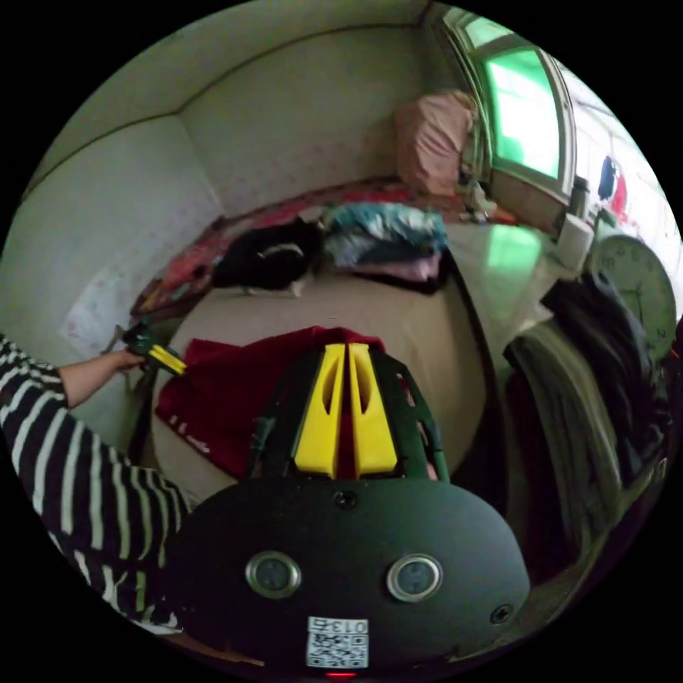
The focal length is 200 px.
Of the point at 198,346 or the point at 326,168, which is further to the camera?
the point at 326,168

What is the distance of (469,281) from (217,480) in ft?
2.49

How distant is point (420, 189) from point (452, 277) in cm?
135.8

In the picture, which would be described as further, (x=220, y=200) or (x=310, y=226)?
(x=220, y=200)

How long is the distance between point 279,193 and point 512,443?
3040 mm

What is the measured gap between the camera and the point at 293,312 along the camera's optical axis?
580mm

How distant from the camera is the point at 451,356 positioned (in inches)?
15.36

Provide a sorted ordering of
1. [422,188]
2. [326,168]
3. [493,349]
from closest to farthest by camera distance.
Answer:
[493,349] < [422,188] < [326,168]

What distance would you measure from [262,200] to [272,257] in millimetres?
2479

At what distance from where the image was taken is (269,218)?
1.68 metres

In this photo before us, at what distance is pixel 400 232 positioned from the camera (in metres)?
0.45

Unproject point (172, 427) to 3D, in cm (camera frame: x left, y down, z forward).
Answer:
(50.0, 23.1, 42.8)

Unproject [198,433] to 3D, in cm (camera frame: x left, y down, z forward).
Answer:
(37.2, 21.7, 40.5)

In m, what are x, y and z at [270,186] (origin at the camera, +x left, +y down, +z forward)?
(0.956, -2.095, 1.989)

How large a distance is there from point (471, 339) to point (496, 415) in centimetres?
18.3

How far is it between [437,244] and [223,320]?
739mm

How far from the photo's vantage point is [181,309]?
114.9 centimetres

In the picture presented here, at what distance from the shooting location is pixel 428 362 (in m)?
0.40

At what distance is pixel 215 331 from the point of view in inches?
24.87

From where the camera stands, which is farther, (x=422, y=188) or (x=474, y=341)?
(x=422, y=188)

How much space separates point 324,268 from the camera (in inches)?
26.55

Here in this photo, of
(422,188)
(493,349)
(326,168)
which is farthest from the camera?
(326,168)

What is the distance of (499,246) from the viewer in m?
0.50
